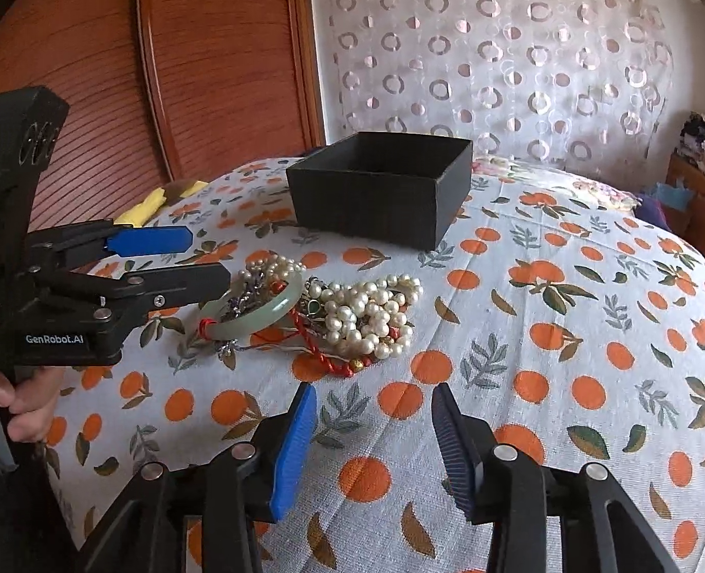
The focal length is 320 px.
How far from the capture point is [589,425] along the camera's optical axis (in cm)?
10.9

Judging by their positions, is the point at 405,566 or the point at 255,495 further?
the point at 405,566

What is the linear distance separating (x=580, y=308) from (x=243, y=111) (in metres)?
1.18

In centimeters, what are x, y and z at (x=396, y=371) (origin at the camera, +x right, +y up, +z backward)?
(2.2, -4.2, -15.3)

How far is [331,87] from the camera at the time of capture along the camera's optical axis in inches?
79.62

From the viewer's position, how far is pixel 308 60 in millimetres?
1175

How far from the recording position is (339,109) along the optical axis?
2.12 metres

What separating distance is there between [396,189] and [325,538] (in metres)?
0.20

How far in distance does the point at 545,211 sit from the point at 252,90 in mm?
1123

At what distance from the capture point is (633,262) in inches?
7.70

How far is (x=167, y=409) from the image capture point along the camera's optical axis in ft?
0.48

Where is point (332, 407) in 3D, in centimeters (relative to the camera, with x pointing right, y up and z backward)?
(-1.0, -5.7, -14.1)

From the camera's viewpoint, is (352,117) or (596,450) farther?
(352,117)

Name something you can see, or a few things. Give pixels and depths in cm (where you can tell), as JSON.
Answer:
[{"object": "open black box", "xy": [381, 192], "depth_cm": 21.5}, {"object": "wooden wardrobe", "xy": [118, 95]}, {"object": "pale green jade bangle", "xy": [257, 316]}]

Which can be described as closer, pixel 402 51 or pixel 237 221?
pixel 237 221

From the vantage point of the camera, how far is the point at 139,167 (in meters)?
0.73

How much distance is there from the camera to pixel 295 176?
24.2 cm

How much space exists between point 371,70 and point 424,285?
222.2 centimetres
